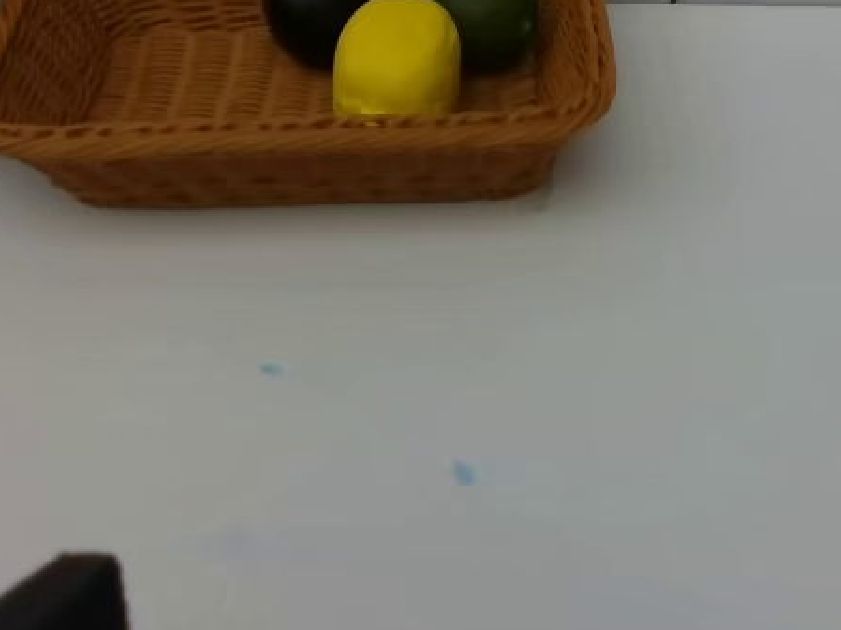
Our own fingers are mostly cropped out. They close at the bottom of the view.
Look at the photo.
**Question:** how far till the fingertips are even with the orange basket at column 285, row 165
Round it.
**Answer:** Approx. 39 cm

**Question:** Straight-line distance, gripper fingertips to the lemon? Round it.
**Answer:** Approx. 43 cm

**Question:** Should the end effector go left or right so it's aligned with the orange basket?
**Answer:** Left

